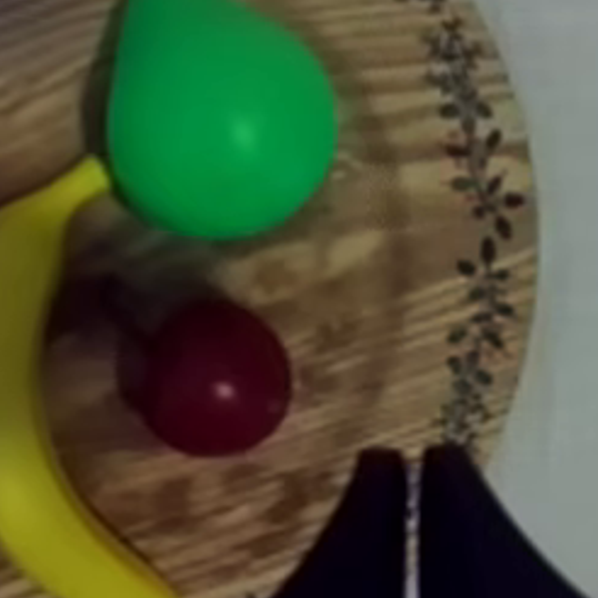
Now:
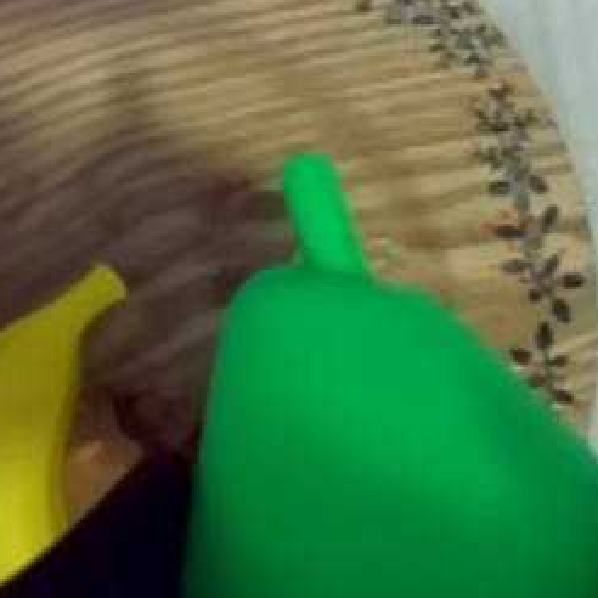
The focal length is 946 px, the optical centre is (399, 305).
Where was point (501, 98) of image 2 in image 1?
[452, 30]
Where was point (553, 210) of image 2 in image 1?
[496, 134]
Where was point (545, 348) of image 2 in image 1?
[489, 262]
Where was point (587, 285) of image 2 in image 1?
[526, 204]
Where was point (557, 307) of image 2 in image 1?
[500, 224]
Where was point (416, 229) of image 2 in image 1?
[373, 144]
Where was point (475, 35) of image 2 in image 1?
out of view
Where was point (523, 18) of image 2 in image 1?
out of view
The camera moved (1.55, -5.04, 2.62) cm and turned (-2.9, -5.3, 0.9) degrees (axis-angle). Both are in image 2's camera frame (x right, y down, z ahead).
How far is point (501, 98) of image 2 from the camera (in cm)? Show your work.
Same point in image 1: (452, 30)
Lens distortion: too large to triangulate
Depth by eye ≈ 30.3 cm
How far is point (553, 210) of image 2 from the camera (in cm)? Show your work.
Same point in image 1: (496, 134)
Lens distortion: small
With the camera's turn undone = (496, 134) rotated by (2.9, 5.3, -0.9) degrees = (584, 79)
Shift in y = 79 - 210 = -131 px
Pixels from centre = 79 - 305 = -226 px
Depth = (focal length · move down - pixels from centre · move ahead) / shift = (946 · (-5.04) - (-226) · 2.62) / (-131) = (-4767.84 - (-592.12)) / (-131) = -4175.72 / (-131) = 31.9 cm
